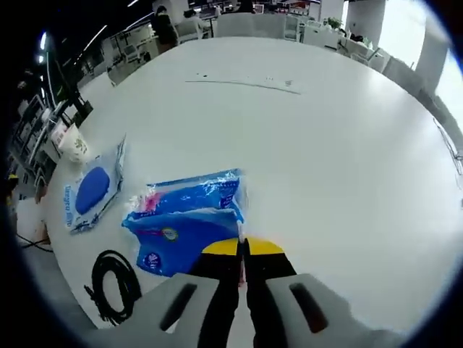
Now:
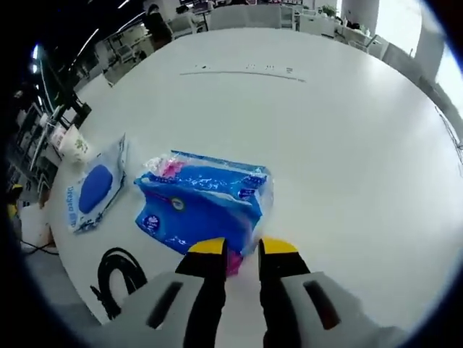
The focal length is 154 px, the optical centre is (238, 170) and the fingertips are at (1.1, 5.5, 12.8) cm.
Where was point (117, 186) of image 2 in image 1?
[114, 190]
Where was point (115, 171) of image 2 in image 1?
[112, 175]
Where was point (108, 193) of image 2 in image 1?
[105, 196]
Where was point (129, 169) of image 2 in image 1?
[126, 173]
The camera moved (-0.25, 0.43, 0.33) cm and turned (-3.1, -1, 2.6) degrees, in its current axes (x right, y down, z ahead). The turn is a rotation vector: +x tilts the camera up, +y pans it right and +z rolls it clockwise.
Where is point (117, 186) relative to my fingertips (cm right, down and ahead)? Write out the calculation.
In image 1: (114, 190)
Lens distortion: too large to triangulate
Depth by eye ≈ 16.2 cm
Right of the camera ≈ -16.7 cm
Down from the camera ≈ 2.3 cm
Offset = (right, down, depth) − fingertips = (-16.7, 2.3, 16.2) − (1.1, 5.5, 12.8) = (-17.8, -3.2, 3.4) cm
Is that point where the fingertips would close? no
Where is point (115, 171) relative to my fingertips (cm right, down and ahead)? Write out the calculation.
In image 1: (112, 175)
Lens distortion: too large to triangulate
Depth by eye ≈ 18.1 cm
Right of the camera ≈ -19.0 cm
Down from the camera ≈ 0.2 cm
Offset = (right, down, depth) − fingertips = (-19.0, 0.2, 18.1) − (1.1, 5.5, 12.8) = (-20.1, -5.3, 5.3) cm
Is that point where the fingertips would close? no
